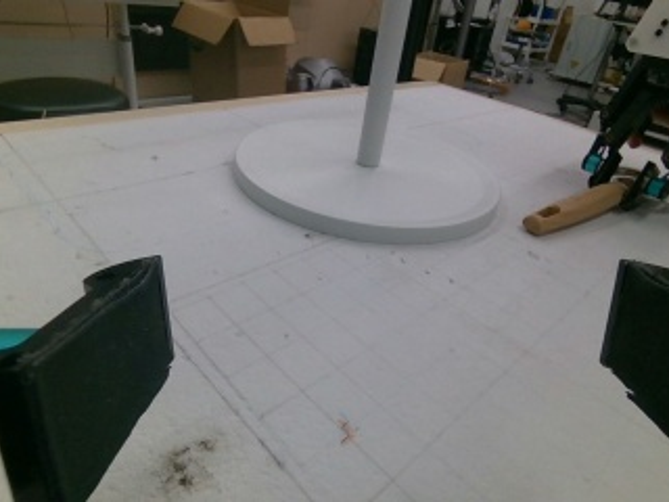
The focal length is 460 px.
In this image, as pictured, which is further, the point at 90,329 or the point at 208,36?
the point at 208,36

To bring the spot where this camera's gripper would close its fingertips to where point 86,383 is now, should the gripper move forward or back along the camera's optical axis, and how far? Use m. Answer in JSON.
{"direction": "back", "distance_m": 0.049}

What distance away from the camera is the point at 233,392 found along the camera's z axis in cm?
17.6

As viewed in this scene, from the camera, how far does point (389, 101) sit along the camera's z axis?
0.336 metres

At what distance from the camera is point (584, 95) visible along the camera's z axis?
347.0cm

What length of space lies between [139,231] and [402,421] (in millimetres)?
183

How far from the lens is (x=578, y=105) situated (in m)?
3.305

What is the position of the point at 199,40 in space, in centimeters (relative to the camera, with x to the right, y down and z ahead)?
(-64.6, -100.6, 217.3)

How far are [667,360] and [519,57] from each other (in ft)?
13.529

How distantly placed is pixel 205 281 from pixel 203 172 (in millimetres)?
138

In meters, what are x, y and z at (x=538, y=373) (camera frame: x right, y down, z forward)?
(0.093, 0.056, 0.205)

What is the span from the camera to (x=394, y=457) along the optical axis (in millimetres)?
161

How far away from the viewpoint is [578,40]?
3464mm

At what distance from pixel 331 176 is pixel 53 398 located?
0.956 feet

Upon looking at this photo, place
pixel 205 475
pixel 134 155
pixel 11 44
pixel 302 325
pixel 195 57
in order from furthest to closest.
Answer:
pixel 195 57 > pixel 11 44 > pixel 134 155 > pixel 302 325 > pixel 205 475

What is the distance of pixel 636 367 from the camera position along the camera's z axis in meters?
0.084

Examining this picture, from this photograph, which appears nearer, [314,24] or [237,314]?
[237,314]

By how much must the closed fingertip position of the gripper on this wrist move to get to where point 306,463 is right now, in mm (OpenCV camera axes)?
(-21, 65, 41)

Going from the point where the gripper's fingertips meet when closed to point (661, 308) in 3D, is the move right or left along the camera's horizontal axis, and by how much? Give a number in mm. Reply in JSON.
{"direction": "right", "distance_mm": 46}

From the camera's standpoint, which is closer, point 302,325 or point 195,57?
point 302,325

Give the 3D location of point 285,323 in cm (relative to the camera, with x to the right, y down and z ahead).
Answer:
(-2.3, 3.4, 21.3)

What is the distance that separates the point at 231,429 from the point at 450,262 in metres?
0.168

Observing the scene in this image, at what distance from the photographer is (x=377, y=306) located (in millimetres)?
233

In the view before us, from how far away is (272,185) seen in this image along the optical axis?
31.2 centimetres

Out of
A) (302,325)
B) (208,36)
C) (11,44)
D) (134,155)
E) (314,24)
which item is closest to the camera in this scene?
(302,325)

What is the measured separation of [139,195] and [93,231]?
51mm

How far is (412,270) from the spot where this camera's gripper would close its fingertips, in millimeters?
155
